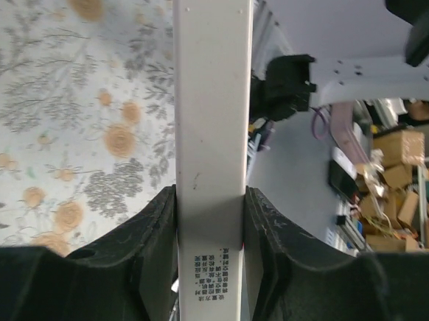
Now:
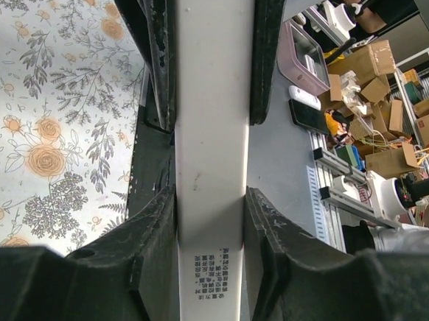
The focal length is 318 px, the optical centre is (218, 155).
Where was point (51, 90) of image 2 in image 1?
[144, 78]
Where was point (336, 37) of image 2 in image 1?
[384, 116]
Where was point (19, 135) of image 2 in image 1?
[106, 110]
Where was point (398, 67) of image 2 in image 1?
[424, 162]
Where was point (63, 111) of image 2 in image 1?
[147, 101]
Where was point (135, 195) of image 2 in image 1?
hidden
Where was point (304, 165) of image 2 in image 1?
[325, 226]
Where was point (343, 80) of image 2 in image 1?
[370, 156]
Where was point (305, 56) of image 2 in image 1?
[355, 124]
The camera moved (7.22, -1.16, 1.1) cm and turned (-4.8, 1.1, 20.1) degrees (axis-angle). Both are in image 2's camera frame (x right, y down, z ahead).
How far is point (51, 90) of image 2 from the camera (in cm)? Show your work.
In image 1: (144, 78)
Lens distortion: small
With the camera's turn undone = (144, 78) rotated by (4.8, -1.1, -20.1) degrees = (109, 82)
Shift in x = 109 - 51 = 58 px
Pixels from centre = 109 - 218 = -109 px
Depth = (focal length × move right - pixels from centre × move ahead) / shift = (318 × 7.22 - (-109) × 1.1) / 58 = (2295.96 - (-119.9)) / 58 = 2415.86 / 58 = 41.7 cm
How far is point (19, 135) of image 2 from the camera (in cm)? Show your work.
In image 1: (106, 110)
Lens distortion: small
With the camera's turn undone = (106, 110) rotated by (4.8, -1.1, -20.1) degrees = (85, 126)
Shift in x = 85 - 19 = 66 px
Pixels from centre = 85 - 218 = -133 px
Depth = (focal length × move right - pixels from centre × move ahead) / shift = (318 × 7.22 - (-133) × 1.1) / 66 = (2295.96 - (-146.3)) / 66 = 2442.26 / 66 = 37.0 cm
